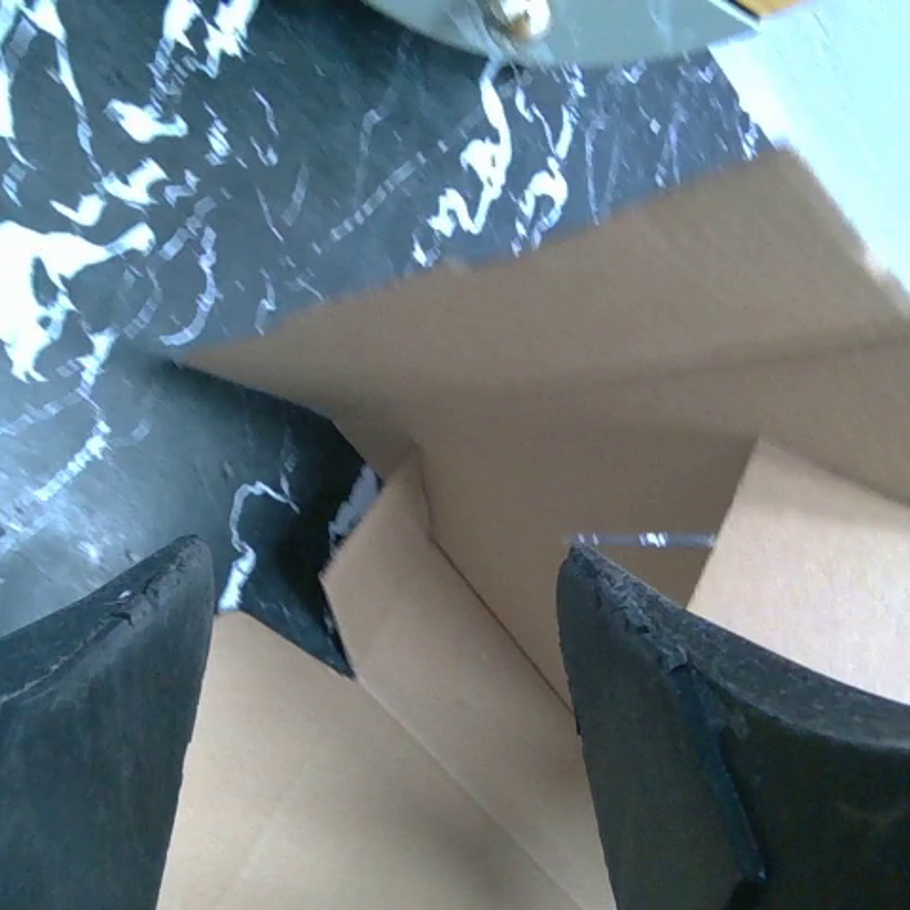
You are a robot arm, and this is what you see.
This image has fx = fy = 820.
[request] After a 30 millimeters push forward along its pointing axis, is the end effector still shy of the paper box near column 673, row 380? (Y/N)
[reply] Y
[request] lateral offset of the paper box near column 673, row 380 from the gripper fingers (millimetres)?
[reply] Roughly 63 millimeters to the right for the paper box near column 673, row 380.
